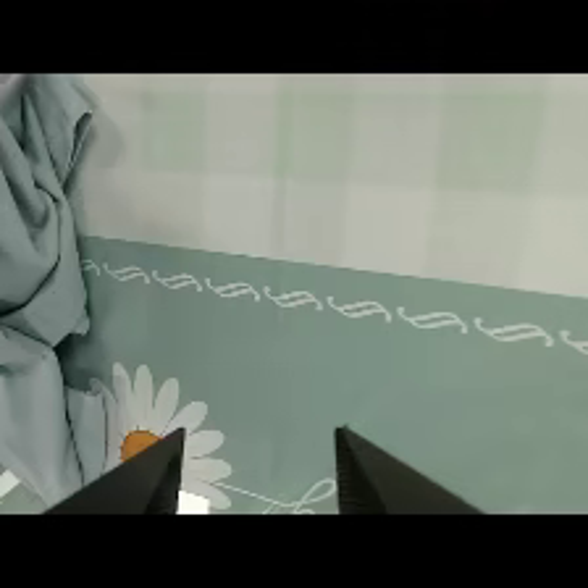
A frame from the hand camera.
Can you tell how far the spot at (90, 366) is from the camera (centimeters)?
38.2

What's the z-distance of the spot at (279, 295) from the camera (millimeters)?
313

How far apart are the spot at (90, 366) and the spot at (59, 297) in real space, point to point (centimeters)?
4.7

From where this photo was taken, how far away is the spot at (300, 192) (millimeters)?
296

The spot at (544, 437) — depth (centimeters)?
26.6

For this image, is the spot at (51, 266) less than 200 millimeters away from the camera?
no

